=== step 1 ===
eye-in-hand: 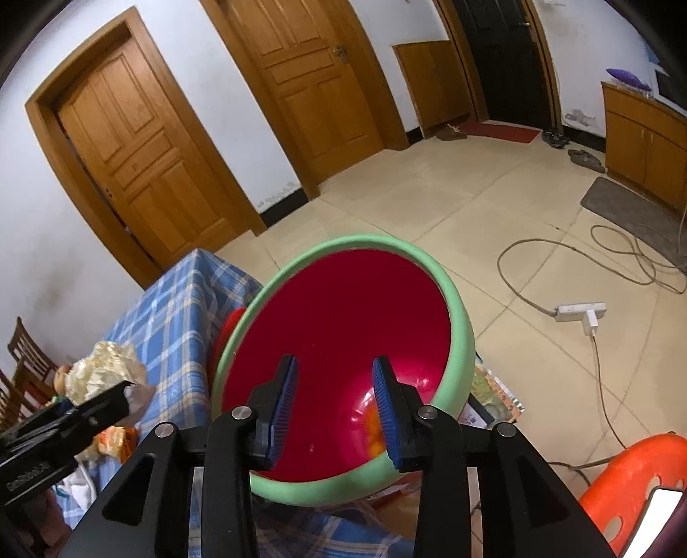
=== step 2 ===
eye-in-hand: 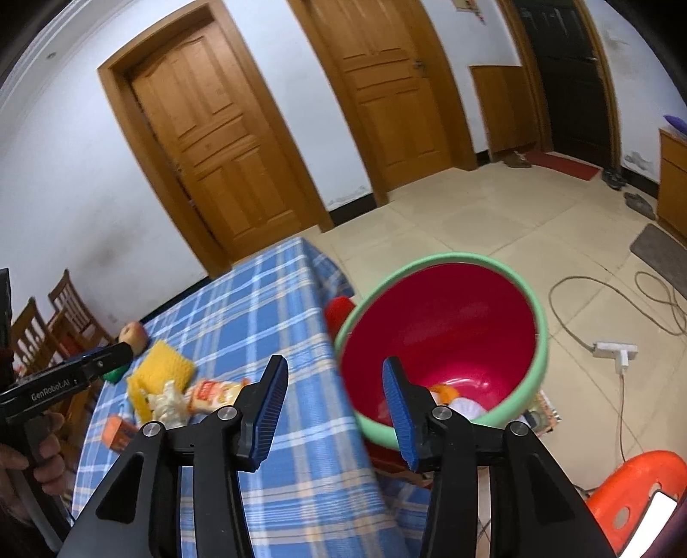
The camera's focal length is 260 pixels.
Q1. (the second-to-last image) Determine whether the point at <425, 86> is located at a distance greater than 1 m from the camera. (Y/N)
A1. Y

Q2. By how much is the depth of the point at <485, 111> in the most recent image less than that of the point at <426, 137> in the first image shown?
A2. 0.38 m

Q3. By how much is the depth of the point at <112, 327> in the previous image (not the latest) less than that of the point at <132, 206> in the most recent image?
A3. 0.96 m

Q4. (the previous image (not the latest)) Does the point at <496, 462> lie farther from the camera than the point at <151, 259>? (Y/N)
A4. N

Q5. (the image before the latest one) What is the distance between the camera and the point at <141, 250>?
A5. approximately 1.57 m

